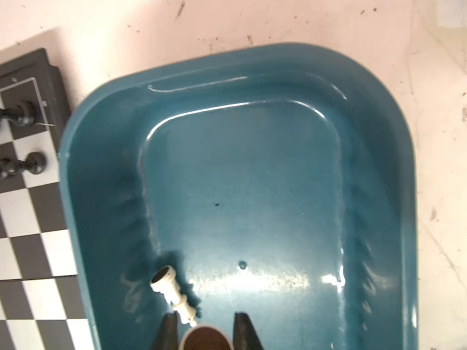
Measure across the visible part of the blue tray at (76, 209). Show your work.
Physical size ≈ 16.5 cm
Edges: (68, 228), (416, 222)
Size in the image = sqrt((416 - 68)^2 + (228 - 222)^2) = 348 px
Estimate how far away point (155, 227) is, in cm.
21.0
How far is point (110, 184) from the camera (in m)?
0.177
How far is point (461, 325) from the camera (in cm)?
16.9
